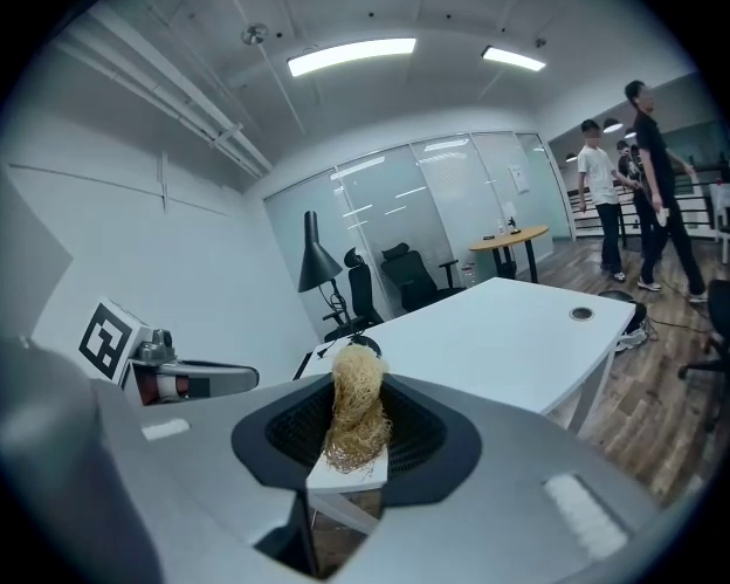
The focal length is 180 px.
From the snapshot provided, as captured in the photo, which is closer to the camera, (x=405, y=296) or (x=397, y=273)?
(x=405, y=296)

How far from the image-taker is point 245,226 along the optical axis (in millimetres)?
1888

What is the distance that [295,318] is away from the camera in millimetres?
2250

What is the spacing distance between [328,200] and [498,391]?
2363 millimetres

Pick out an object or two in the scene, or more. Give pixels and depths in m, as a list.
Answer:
- scrubber [356,410]: 0.087 m

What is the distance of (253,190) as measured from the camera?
77.94 inches

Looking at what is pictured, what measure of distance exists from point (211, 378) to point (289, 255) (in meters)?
2.260

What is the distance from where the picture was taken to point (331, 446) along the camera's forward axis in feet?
0.268

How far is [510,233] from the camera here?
1.693m

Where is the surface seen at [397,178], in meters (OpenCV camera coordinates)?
(0.417, -1.459, 2.022)

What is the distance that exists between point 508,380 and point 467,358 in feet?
0.357

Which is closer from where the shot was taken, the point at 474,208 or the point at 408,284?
the point at 408,284

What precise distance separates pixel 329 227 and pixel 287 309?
1.200 m

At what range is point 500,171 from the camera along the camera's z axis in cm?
200.4

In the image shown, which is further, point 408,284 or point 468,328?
point 408,284

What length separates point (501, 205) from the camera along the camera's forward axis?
2.091 metres

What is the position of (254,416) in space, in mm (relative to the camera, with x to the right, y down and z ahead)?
(-42, 48, 53)

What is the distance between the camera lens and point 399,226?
212.2 cm
